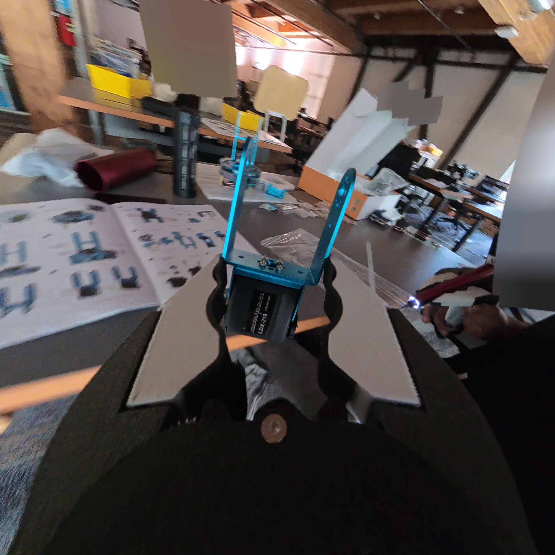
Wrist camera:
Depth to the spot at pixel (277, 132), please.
roughly 172.0 centimeters
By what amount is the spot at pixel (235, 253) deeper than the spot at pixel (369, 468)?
roughly 10.0 centimeters
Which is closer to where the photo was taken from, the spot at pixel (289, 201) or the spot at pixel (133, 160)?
the spot at pixel (133, 160)
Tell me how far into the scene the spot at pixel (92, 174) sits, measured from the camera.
roughly 47.9 centimeters
